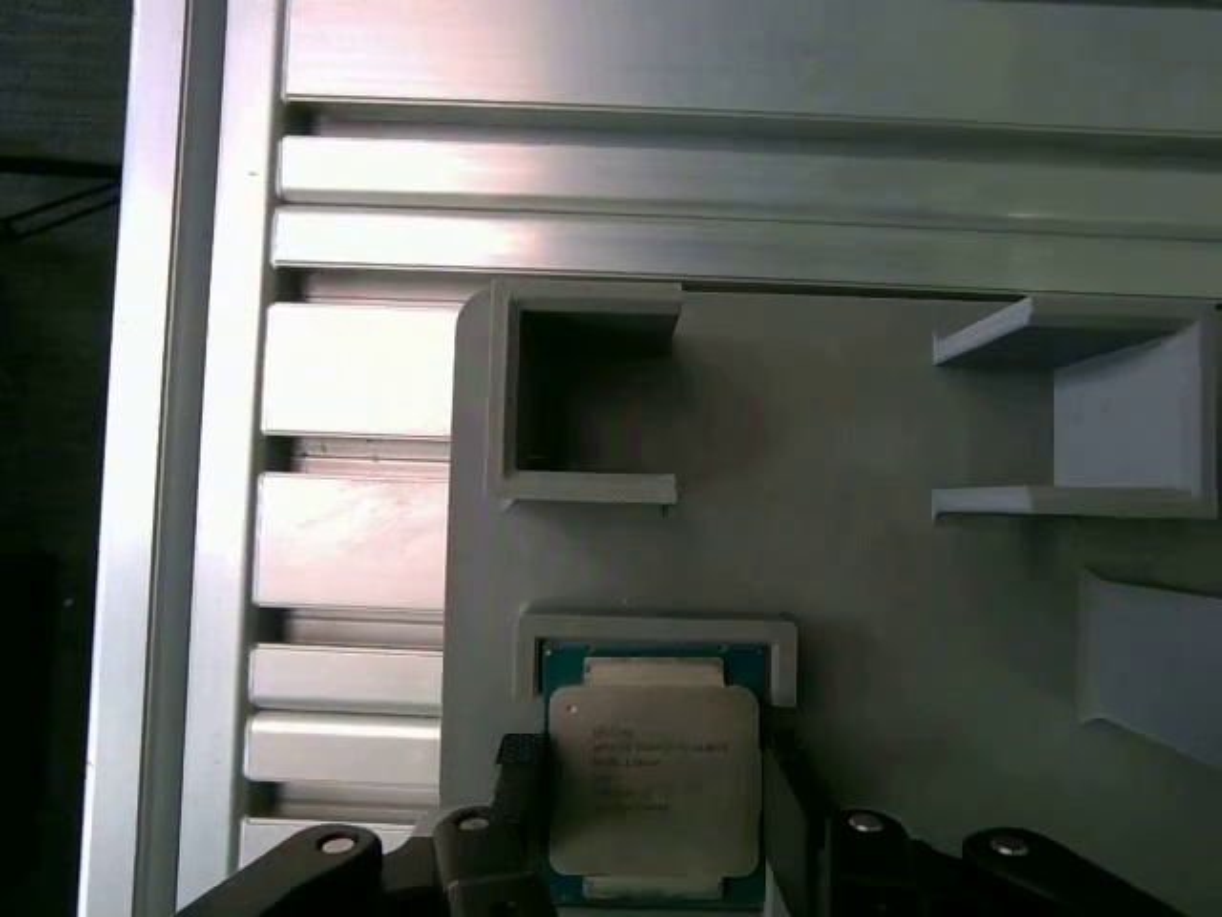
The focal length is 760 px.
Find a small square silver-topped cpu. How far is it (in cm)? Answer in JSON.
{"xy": [655, 749], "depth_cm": 15.2}
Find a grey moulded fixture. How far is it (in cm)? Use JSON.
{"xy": [1131, 362], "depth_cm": 14.4}
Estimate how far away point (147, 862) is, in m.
0.173
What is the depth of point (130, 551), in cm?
17.5
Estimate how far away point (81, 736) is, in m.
1.003
